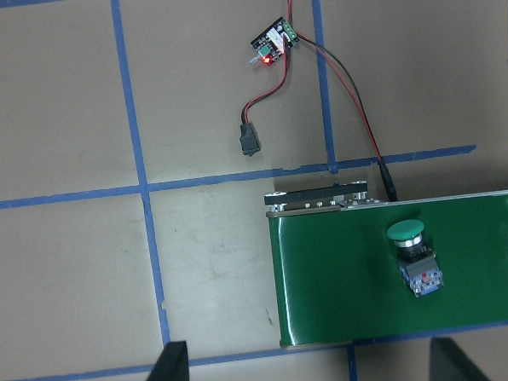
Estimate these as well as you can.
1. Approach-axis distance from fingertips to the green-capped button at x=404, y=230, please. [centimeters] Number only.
27.1
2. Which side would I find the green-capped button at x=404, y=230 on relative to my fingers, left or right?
right
